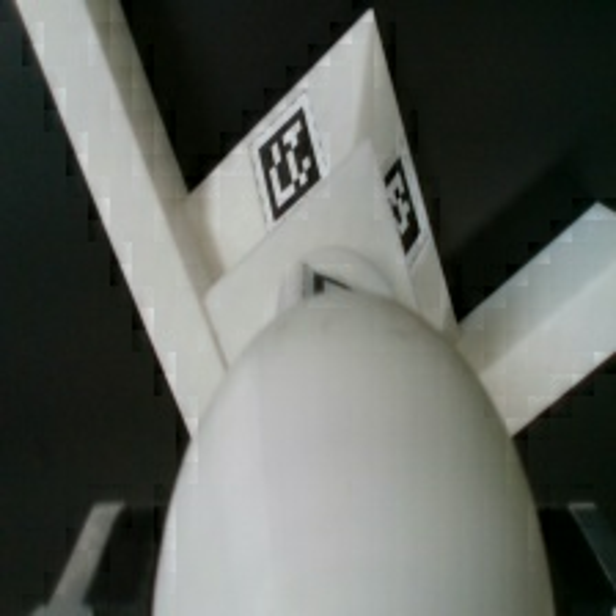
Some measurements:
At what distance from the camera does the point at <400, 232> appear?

approx. 17.3 cm

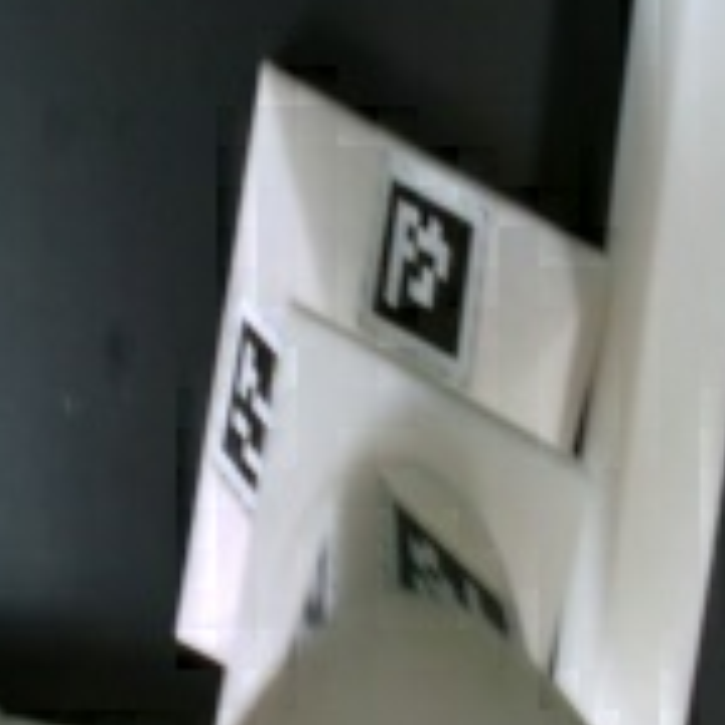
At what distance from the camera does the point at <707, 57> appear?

approx. 16.8 cm

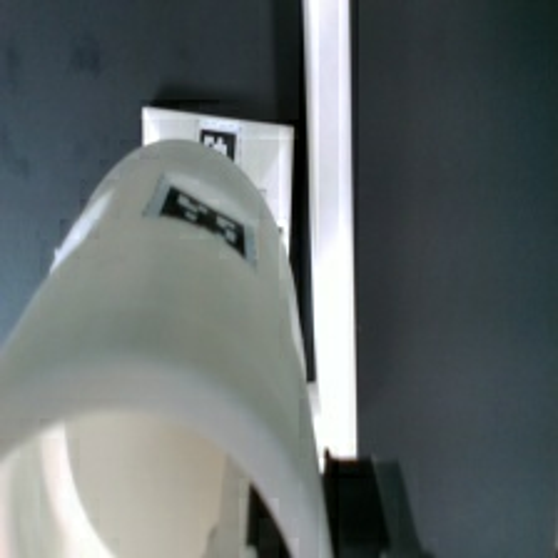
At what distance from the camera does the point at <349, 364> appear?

approx. 23.1 cm

